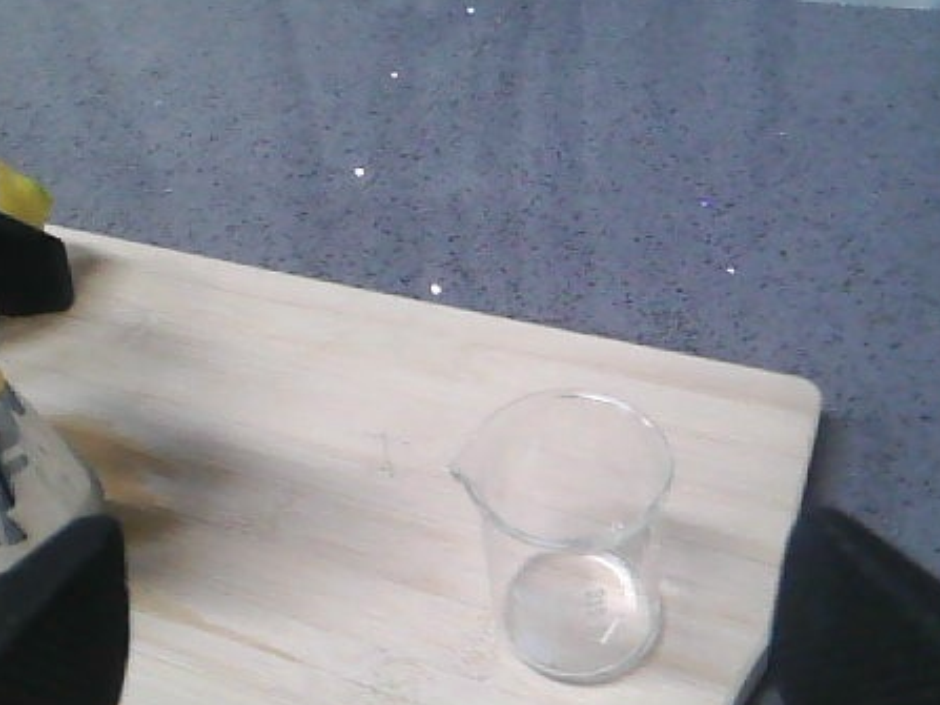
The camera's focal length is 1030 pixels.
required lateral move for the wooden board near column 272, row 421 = left
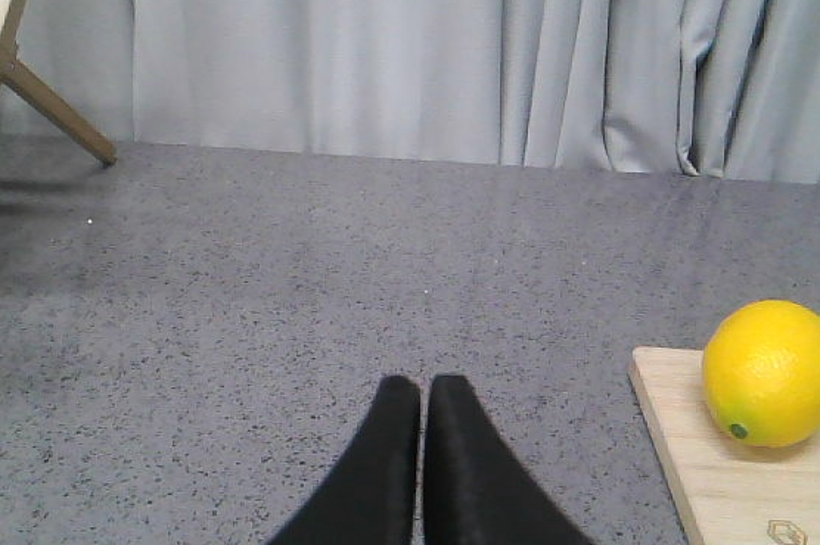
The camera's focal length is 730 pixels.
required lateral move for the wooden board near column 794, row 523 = right
